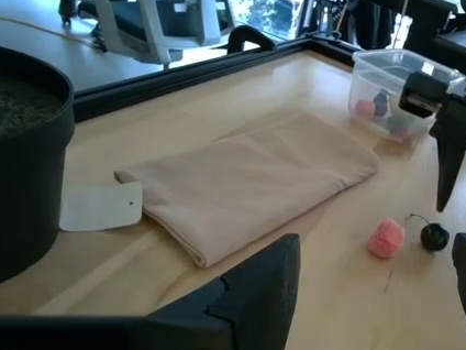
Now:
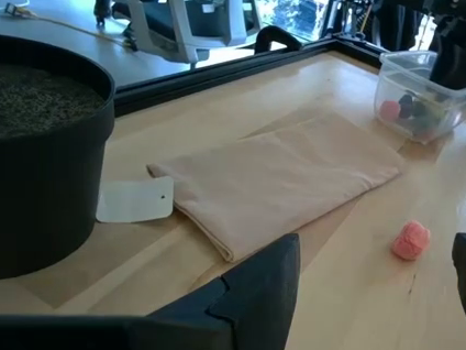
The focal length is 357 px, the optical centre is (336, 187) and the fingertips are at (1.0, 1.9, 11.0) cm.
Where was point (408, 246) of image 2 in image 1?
[383, 244]
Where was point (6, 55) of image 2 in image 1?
out of view
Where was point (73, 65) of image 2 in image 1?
[26, 68]
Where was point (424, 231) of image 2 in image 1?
[399, 229]
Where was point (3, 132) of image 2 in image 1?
out of view
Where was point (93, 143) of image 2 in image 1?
[53, 149]
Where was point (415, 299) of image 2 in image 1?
[392, 297]
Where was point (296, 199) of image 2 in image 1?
[270, 201]
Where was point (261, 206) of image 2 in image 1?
[234, 209]
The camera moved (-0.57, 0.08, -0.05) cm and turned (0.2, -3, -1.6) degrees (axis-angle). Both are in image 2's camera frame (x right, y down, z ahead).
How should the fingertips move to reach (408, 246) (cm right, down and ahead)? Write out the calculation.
Same point in image 1: (383, 244)
Lens distortion: small
Corrected for the turn = (383, 244) rotated by (-0.2, 3, 1.6) degrees = (401, 247)
Shift in x = 401 - 408 = -7 px, too small to triangulate
Estimated depth ≈ 28.8 cm
Right of the camera = (x - centre x) × depth / focal length = (408 - 336) × 28.8 / 357 = 5.8 cm
Down from the camera = (y - centre y) × depth / focal length = (246 - 187) × 28.8 / 357 = 4.8 cm
From the fingertips = (right, down, depth) - fingertips = (5.8, 4.8, 28.8) - (1.0, 1.9, 11.0) = (4.8, 2.9, 17.8) cm
Would closing now pinch that exact spot? no
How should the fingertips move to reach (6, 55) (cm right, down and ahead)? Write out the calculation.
Same point in image 1: out of view, so can't triangulate
Estimated depth ≈ 20.3 cm
Right of the camera ≈ -19.0 cm
Down from the camera ≈ -7.6 cm
From the fingertips = (right, down, depth) - fingertips = (-19.0, -7.6, 20.3) - (1.0, 1.9, 11.0) = (-20.0, -9.5, 9.3) cm
Would closing now pinch that exact spot? no
